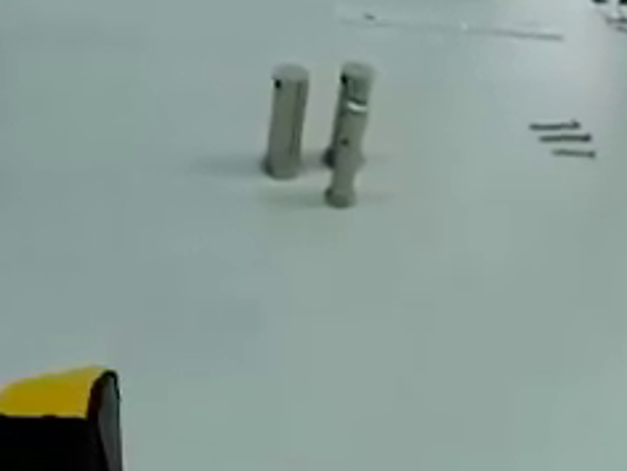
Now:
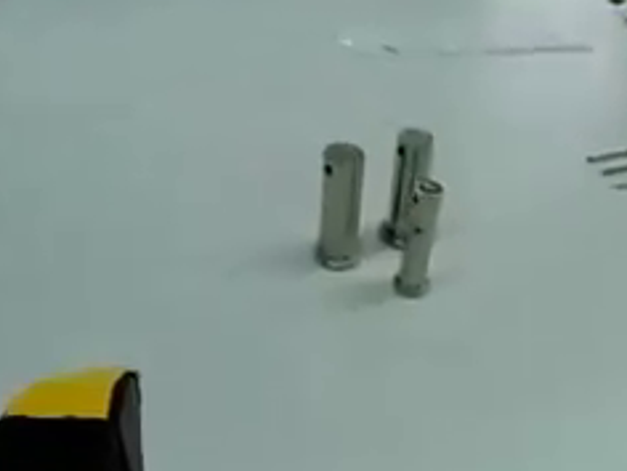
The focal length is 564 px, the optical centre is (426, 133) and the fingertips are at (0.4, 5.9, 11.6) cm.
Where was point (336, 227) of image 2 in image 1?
[281, 142]
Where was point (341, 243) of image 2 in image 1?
[285, 158]
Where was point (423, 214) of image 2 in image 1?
[350, 128]
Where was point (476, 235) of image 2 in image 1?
[408, 168]
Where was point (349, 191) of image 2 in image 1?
[294, 108]
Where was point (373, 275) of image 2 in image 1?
[307, 186]
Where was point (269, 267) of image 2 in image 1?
[218, 170]
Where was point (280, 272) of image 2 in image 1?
[226, 175]
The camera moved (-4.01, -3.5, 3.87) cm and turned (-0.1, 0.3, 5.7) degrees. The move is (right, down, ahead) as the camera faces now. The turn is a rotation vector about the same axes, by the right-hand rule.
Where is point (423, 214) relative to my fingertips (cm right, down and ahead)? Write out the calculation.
Same point in image 1: (350, 128)
Lens distortion: small
Without the rotation = (350, 128) rotated by (0.1, -0.3, -5.7) degrees = (347, 135)
Disparity in y = 135 − 214 = -79 px
Pixels from centre = 135 − 133 = 2 px
Depth = (focal length × move down − pixels from centre × move ahead) ÷ disparity = (564 × (-3.5) − 2 × 3.87) ÷ (-79) = (-1974 − 7.74) ÷ (-79) = -1981.74 ÷ (-79) = 25.1 cm
Right of the camera = (x − centre x) × depth ÷ focal length = (423 − 426) × 25.1 ÷ 564 = -0.1 cm
Down from the camera = (y − centre y) × depth ÷ focal length = (214 − 133) × 25.1 ÷ 564 = 3.6 cm
Offset = (right, down, depth) − fingertips = (-0.1, 3.6, 25.1) − (0.4, 5.9, 11.6) = (-0.5, -2.3, 13.5) cm
If I closed now, would that point be between the fingertips? no
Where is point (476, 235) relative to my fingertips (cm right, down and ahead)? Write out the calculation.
Same point in image 1: (408, 168)
Lens distortion: small
Without the rotation = (408, 168) rotated by (0.1, -0.3, -5.7) degrees = (409, 169)
Disparity in x = 409 − 476 = -67 px
Pixels from centre = 409 − 426 = -17 px
Depth = (focal length × move right − pixels from centre × move ahead) ÷ disparity = (564 × (-4.01) − (-17) × 3.87) ÷ (-67) = (-2261.64 − (-65.79)) ÷ (-67) = -2195.85 ÷ (-67) = 32.8 cm
Right of the camera = (x − centre x) × depth ÷ focal length = (476 − 426) × 32.8 ÷ 564 = 2.9 cm
Down from the camera = (y − centre y) × depth ÷ focal length = (235 − 133) × 32.8 ÷ 564 = 5.9 cm
Offset = (right, down, depth) − fingertips = (2.9, 5.9, 32.8) − (0.4, 5.9, 11.6) = (2.5, 0.0, 21.2) cm
If I closed now, would that point be between the fingertips? no
